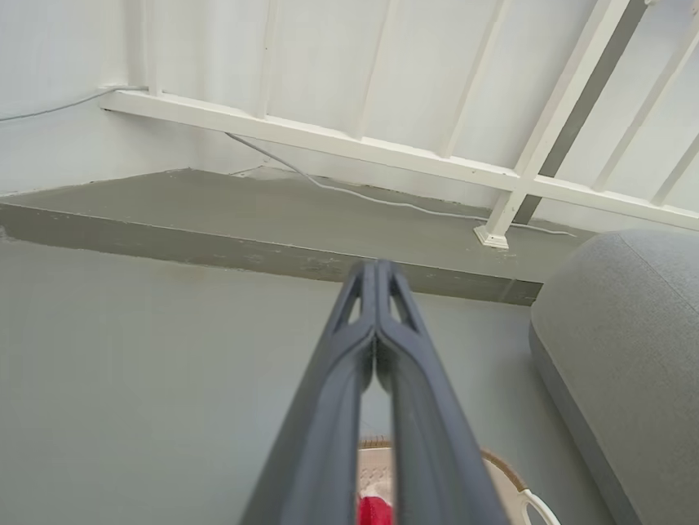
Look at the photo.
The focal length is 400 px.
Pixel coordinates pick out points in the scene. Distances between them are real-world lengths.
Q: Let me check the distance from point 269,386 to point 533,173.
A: The distance is about 702 millimeters.
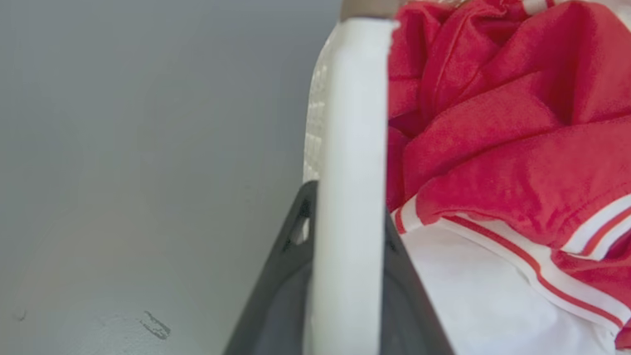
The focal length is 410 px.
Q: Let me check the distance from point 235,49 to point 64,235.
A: The distance is about 173 millimeters.
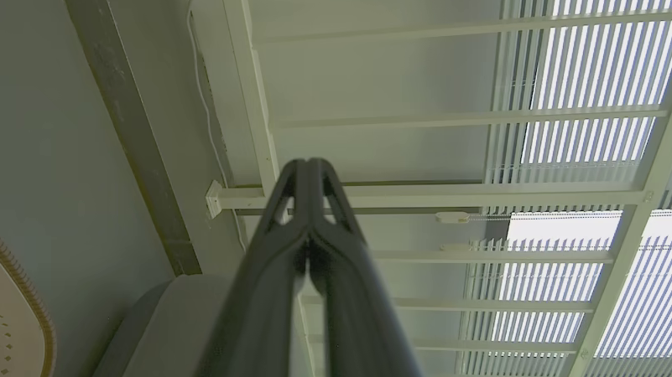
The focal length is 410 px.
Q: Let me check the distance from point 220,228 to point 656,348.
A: The distance is about 1504 millimeters.
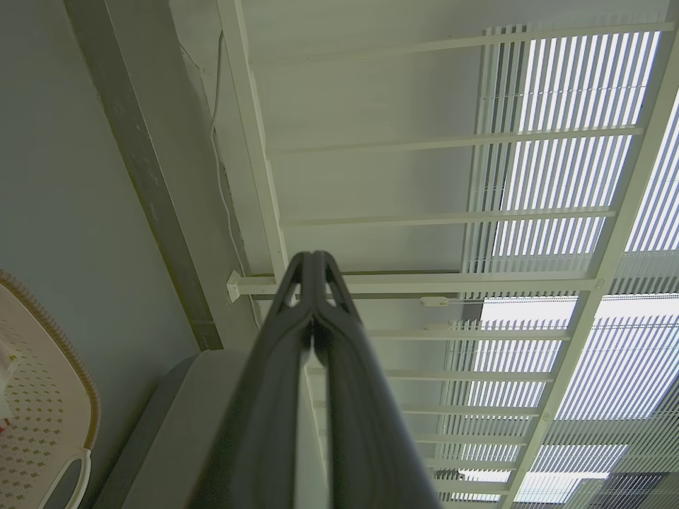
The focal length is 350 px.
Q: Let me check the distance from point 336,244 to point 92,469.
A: The distance is about 842 millimeters.
